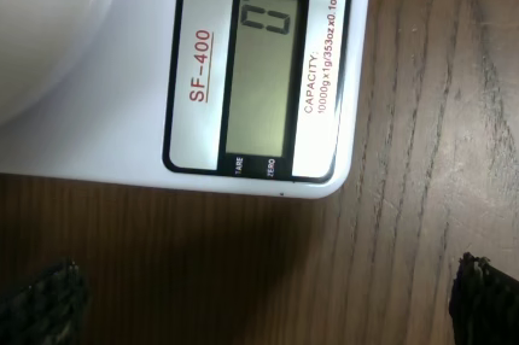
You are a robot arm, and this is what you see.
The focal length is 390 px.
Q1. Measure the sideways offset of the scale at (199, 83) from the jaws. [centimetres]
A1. Looks like 2.3 cm left.

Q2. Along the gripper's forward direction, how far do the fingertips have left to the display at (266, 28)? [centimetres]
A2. Something like 6.0 cm.

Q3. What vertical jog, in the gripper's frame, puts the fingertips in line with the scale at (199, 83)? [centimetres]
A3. The gripper should go 3.5 cm up.

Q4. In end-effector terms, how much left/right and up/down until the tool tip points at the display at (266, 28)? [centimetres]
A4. Adjust 0.2 cm left and 5.1 cm up.

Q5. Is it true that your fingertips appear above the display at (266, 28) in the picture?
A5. No.

